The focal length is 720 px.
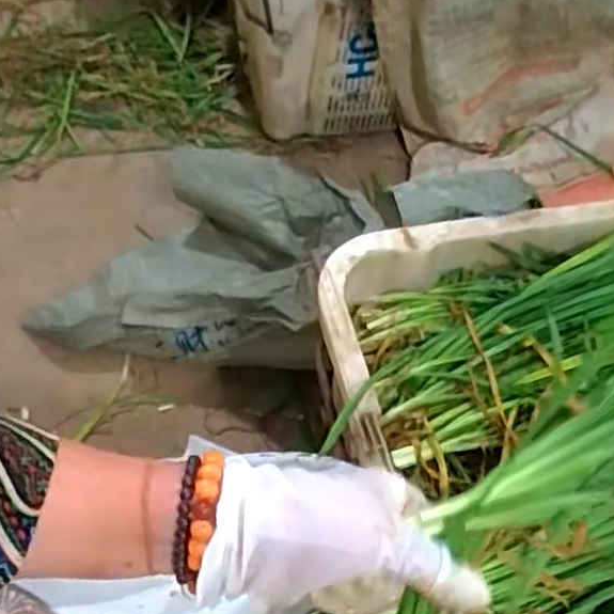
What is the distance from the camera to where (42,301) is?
1.054 m

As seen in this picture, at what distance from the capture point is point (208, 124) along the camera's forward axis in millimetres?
1338

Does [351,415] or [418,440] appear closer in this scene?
[351,415]

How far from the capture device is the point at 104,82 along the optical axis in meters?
1.376

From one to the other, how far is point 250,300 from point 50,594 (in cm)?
51.4

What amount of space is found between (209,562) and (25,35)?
1448 mm

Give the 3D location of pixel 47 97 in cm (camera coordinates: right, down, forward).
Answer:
(-48.5, -39.1, 135.6)

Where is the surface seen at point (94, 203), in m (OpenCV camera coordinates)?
(-0.355, -0.173, 1.210)

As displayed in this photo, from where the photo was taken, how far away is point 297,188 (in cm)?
107.4

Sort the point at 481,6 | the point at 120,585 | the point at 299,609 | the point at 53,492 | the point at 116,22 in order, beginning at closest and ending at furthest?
1. the point at 53,492
2. the point at 120,585
3. the point at 299,609
4. the point at 481,6
5. the point at 116,22

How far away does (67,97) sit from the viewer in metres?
1.355

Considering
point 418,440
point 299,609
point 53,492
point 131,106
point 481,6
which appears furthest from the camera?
point 131,106

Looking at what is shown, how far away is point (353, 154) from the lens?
132.8 centimetres

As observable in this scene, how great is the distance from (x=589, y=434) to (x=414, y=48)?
0.905 meters

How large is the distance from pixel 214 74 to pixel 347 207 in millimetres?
517

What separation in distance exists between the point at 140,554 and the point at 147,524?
15 mm

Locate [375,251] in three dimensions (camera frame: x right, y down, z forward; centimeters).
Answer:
(6.4, -5.2, 67.8)

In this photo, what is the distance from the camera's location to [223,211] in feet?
3.607

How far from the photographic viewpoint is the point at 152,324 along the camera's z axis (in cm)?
94.2

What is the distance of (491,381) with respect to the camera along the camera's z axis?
0.618m

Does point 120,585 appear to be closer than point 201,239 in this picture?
Yes

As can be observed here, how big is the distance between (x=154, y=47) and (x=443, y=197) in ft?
3.133

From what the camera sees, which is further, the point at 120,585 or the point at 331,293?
the point at 331,293
